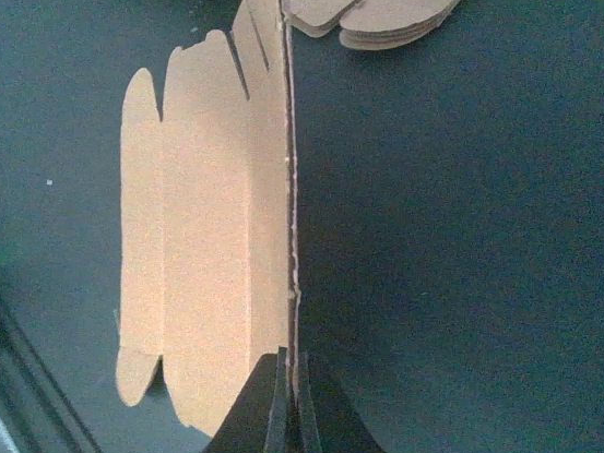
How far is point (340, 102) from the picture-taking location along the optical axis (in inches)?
12.90

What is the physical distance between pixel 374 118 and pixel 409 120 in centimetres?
2.5

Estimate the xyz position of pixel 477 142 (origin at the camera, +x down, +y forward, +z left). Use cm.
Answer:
(-5.7, 29.3, -11.8)

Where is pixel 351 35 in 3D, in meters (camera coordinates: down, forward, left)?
(-0.142, 0.318, -0.036)

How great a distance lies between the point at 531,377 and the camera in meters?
0.256

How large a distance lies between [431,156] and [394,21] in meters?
0.102

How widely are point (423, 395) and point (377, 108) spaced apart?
0.200 meters

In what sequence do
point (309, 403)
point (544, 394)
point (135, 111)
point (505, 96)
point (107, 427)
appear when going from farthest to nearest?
1. point (135, 111)
2. point (107, 427)
3. point (505, 96)
4. point (544, 394)
5. point (309, 403)

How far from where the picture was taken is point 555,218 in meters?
0.270

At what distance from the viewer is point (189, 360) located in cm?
30.2

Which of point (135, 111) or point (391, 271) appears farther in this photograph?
point (135, 111)

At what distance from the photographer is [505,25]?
0.304m

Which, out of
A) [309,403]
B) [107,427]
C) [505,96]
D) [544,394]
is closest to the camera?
[309,403]

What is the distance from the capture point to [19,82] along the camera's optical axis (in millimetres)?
442

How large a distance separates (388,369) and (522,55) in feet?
0.757

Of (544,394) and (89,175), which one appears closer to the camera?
(544,394)

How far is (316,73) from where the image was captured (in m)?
0.339

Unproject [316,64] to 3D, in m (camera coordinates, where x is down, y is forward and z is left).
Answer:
(-0.129, 0.340, -0.011)

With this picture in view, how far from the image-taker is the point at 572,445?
0.798 ft

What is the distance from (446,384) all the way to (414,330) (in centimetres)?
3.7

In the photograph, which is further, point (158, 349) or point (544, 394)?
point (158, 349)

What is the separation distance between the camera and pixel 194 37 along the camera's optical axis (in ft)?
1.250

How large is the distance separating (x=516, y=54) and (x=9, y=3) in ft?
1.769
